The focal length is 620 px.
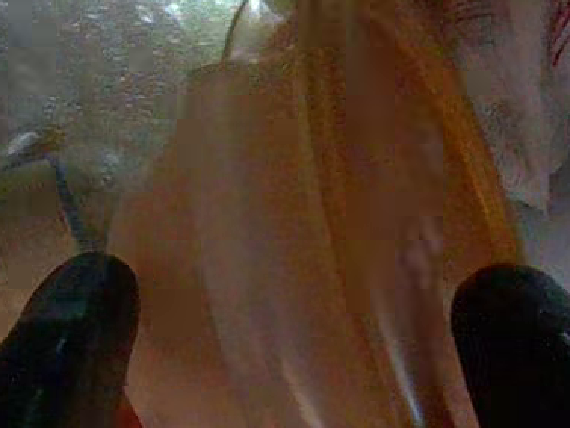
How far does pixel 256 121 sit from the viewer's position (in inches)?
3.64

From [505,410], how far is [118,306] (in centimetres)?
5.5

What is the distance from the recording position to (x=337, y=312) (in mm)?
86

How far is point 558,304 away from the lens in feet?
0.277

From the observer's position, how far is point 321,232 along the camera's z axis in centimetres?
8.7

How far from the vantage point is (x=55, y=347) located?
0.225 ft

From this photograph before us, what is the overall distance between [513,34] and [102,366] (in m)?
0.230

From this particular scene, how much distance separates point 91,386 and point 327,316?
0.033 m

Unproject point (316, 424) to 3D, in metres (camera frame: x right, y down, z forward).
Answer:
(0.005, 0.031, 0.088)

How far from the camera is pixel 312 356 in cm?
8.7

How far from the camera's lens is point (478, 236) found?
16.1 centimetres

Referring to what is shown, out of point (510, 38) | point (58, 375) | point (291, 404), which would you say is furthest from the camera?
point (510, 38)

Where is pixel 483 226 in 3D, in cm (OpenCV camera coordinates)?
(5.2, 0.3, 16.5)

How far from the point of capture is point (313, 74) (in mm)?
91

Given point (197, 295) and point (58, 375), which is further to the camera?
point (197, 295)

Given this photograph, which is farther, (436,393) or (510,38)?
(510,38)

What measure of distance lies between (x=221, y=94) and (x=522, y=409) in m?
0.062

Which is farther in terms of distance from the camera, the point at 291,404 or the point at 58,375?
the point at 291,404

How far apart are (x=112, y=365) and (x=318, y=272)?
0.102 ft

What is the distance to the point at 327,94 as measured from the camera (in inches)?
3.56

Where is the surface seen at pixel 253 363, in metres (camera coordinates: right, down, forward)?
(-0.005, 0.022, 0.091)

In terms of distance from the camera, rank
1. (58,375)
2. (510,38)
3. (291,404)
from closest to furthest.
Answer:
(58,375)
(291,404)
(510,38)
